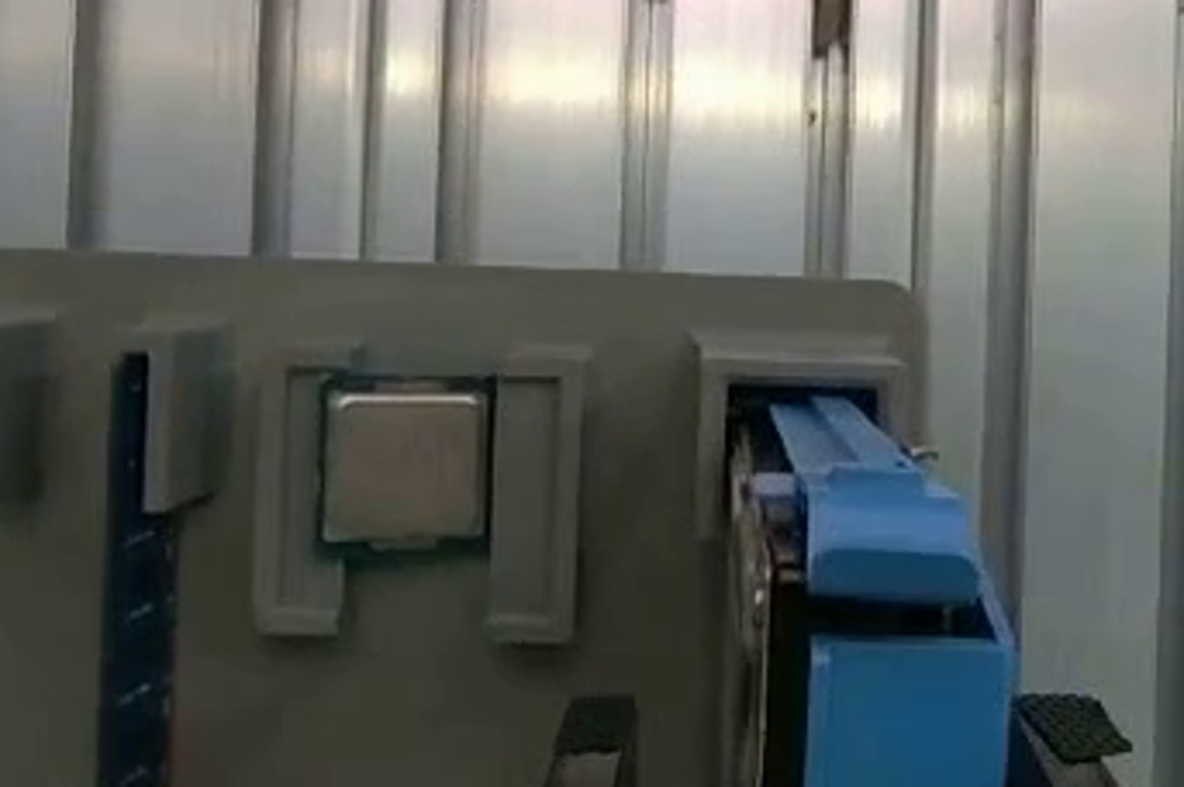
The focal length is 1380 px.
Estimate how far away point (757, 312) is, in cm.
29.0
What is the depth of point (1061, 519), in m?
0.299
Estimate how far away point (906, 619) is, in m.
0.141
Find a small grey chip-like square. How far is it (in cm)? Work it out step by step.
Position in the image: (405, 450)
Edges: (322, 467), (484, 467)
Span in pixels = 484 - 322 = 162 px
Physical span ≈ 3.2 cm
Distance from the camera = focal length · physical span / span in pixels = 1380 · 3.2 / 162 = 27.3 cm
